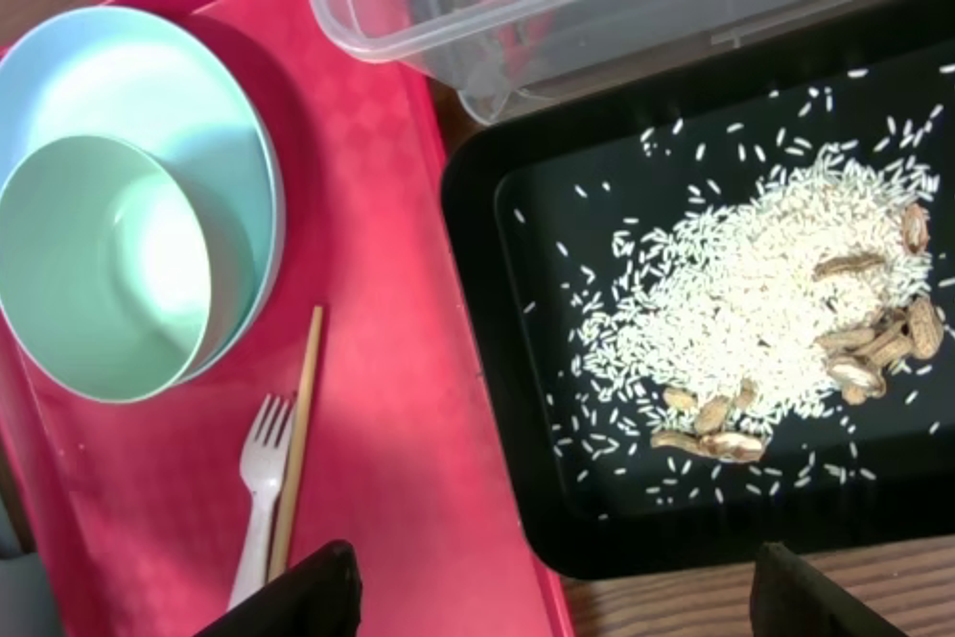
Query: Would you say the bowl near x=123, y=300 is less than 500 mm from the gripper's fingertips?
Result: yes
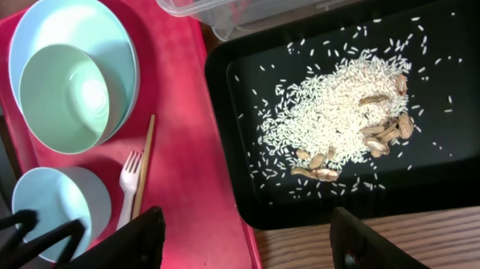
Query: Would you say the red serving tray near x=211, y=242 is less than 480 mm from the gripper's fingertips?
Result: yes
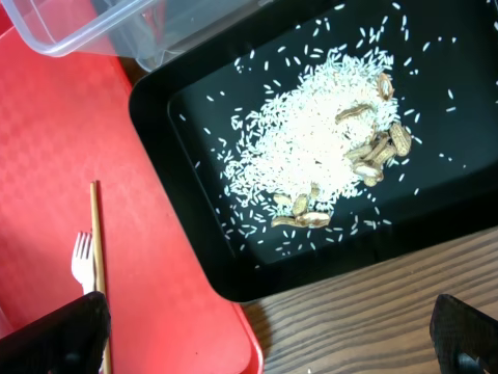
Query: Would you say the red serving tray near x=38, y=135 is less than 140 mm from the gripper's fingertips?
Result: no
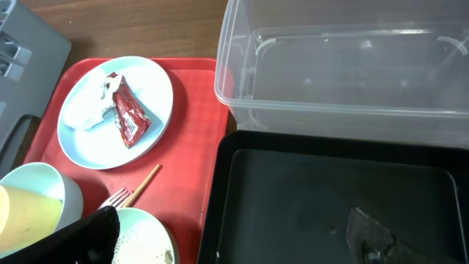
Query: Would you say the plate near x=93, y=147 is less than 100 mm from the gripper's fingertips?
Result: no
